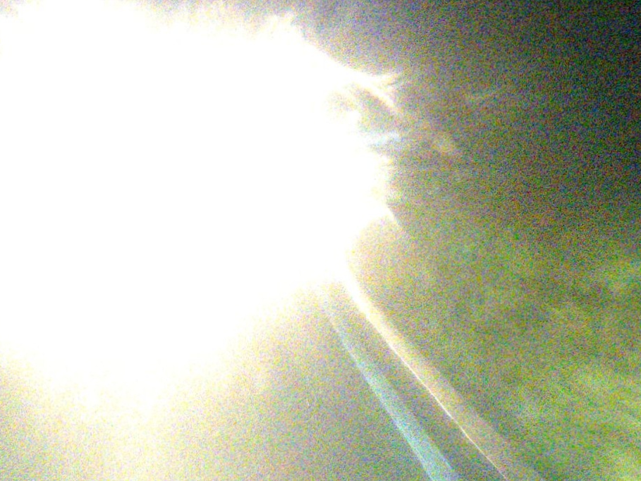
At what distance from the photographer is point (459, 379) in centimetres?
1339

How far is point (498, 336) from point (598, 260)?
6.07 ft

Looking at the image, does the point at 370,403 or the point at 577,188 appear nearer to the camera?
the point at 370,403

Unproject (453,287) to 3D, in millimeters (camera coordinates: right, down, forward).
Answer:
(1082, 378, 19783)

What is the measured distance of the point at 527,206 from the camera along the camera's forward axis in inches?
917

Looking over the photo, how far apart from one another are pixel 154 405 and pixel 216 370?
2128 mm

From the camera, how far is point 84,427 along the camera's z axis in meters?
12.3

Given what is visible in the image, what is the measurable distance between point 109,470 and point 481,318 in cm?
641

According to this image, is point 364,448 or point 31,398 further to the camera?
point 31,398

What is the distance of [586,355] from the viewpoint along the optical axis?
43.6 ft

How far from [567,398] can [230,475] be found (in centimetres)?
169

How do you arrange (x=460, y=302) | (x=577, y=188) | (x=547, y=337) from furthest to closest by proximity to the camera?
(x=577, y=188) → (x=460, y=302) → (x=547, y=337)

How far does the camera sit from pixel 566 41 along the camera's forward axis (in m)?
33.5

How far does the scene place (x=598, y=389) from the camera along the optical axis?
39.1ft

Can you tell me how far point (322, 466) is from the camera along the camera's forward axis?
1115cm

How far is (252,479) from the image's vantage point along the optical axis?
10.7 m

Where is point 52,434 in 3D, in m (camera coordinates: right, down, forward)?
(-1.32, 0.95, 11.91)

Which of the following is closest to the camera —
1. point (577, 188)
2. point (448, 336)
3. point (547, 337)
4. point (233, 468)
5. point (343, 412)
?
point (233, 468)

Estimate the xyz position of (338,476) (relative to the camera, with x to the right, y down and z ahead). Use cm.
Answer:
(8, 105, 1085)

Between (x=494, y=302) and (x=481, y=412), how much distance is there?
4.75m

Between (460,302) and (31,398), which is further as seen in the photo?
(460,302)

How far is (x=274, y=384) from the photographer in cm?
1446

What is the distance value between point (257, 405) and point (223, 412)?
51cm
